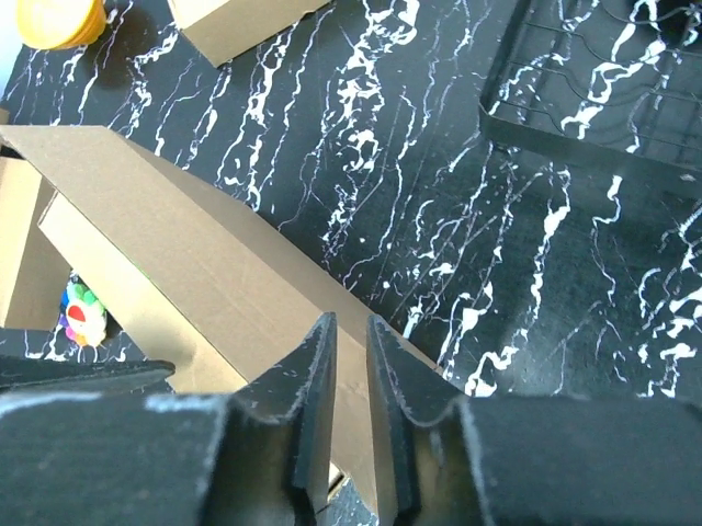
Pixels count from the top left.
| farther from viewpoint the surface at x=659, y=273 vs the surface at x=408, y=399 | The surface at x=659, y=273 |
